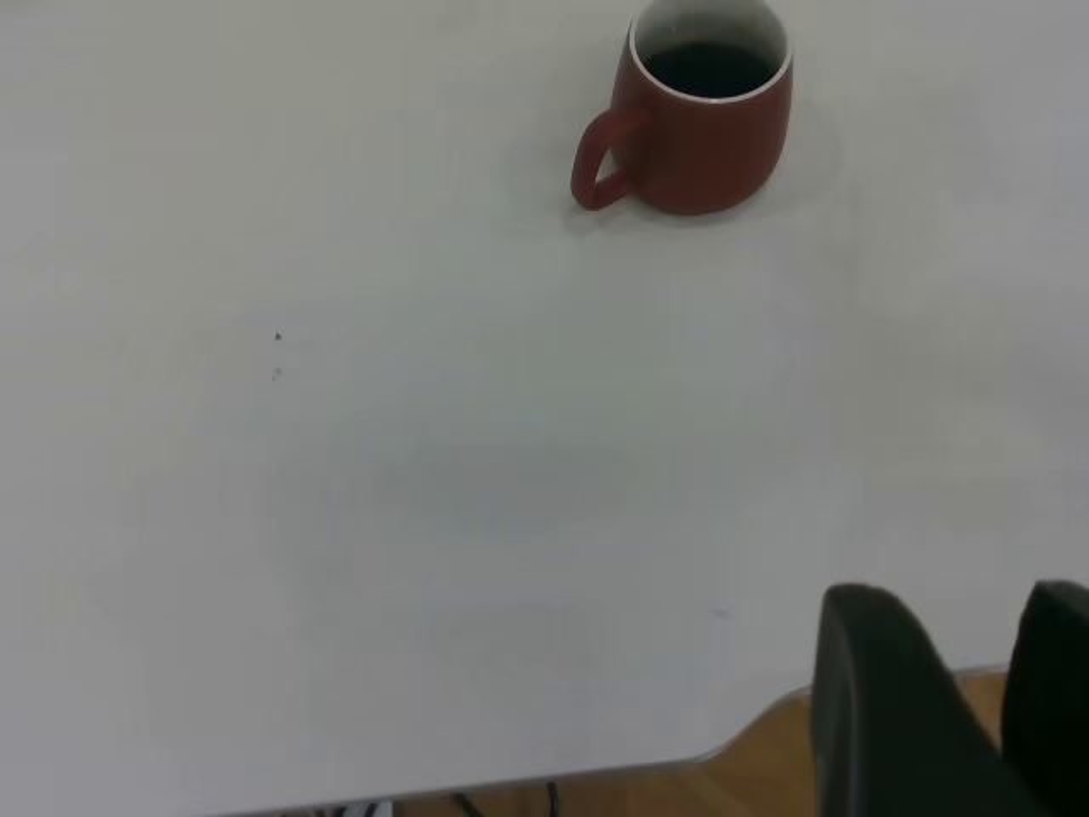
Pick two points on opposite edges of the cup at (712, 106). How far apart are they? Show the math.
Real size ≈ 8.6 cm
Edge pixels: (612, 102), (787, 109)
Size in pixels = sqrt((787 - 612)^2 + (109 - 102)^2) = 175 px
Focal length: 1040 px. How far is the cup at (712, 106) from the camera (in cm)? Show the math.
Depth = focal length * real size / size in pixels = 1040 * 8.6 / 175 = 51.1 cm
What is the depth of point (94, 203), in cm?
57.8
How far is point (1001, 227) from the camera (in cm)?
55.4
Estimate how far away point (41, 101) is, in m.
0.612
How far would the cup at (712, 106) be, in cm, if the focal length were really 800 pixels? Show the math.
Depth = focal length * real size / size in pixels = 800 * 8.6 / 175 = 39.3 cm
